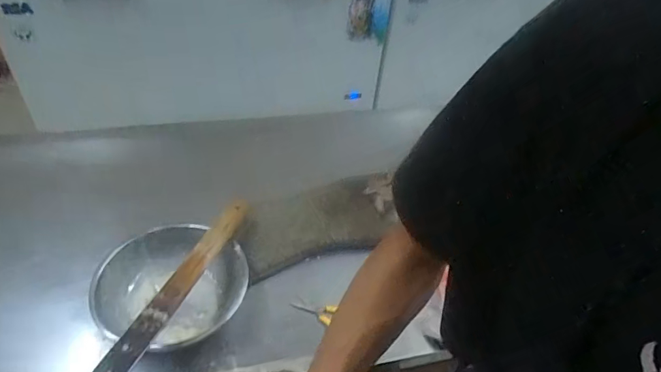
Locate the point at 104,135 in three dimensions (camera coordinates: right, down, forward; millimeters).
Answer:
(-515, -115, 1040)

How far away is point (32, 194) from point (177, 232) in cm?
42.2

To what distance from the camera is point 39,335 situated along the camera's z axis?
0.706m

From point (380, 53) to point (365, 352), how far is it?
2.130 m

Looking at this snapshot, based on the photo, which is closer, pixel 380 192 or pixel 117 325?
pixel 117 325

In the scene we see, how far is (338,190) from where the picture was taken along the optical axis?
915mm

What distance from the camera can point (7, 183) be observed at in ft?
3.136

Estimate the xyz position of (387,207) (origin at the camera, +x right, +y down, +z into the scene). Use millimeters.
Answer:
(112, 43, 897)

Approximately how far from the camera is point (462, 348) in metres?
0.403

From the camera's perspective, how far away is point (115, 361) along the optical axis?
50.9 centimetres

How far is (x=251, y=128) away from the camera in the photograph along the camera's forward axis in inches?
42.49

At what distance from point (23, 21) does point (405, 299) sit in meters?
2.455

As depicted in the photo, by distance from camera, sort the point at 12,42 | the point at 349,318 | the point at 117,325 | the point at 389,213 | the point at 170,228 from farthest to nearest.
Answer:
1. the point at 12,42
2. the point at 389,213
3. the point at 170,228
4. the point at 117,325
5. the point at 349,318

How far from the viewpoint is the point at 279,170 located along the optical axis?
3.699ft

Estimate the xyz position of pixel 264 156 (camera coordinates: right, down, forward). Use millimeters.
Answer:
(-161, -72, 1106)

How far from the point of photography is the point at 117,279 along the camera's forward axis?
0.721 metres

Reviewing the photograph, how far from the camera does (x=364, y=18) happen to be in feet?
7.332

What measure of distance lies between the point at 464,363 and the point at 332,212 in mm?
494

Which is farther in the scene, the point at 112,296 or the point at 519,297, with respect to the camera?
the point at 112,296

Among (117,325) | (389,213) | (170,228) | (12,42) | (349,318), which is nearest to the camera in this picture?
(349,318)

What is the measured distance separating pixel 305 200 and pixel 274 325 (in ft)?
0.817

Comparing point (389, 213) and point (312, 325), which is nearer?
point (312, 325)

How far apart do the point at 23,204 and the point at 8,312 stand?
0.980 feet
